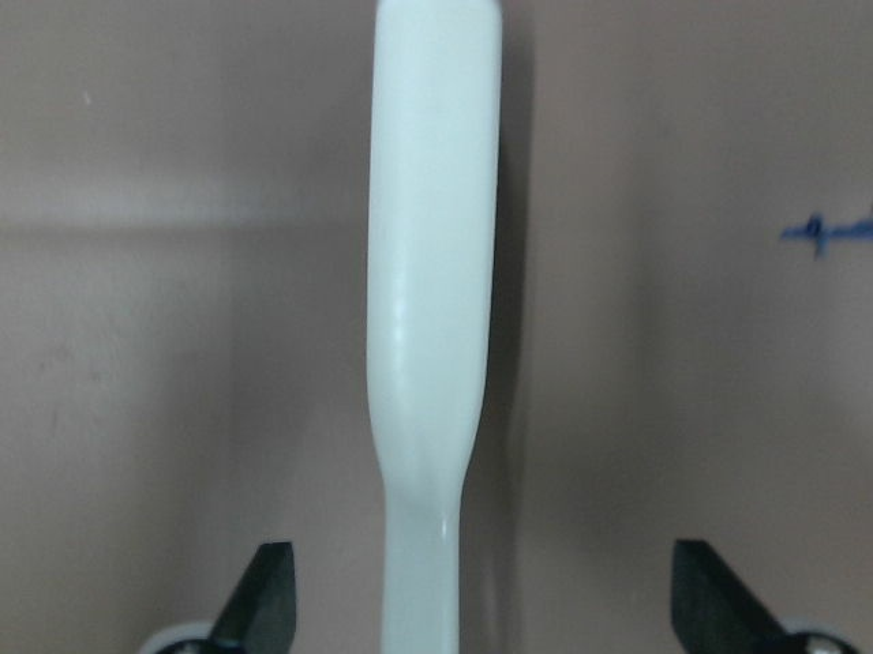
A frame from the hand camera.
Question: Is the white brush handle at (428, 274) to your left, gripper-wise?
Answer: Yes.

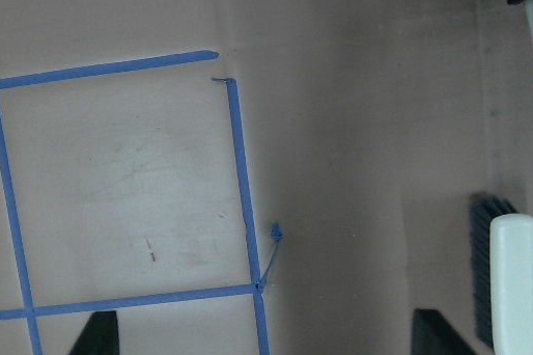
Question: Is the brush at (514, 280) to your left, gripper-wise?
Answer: No.

